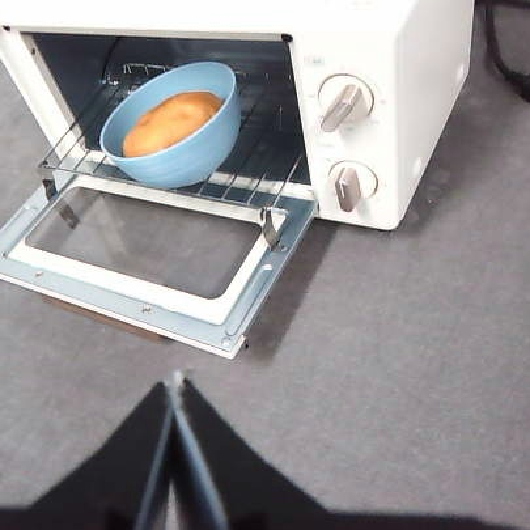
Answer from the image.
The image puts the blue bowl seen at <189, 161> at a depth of 45.0 cm.
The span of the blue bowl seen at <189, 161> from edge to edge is 11.2 cm.
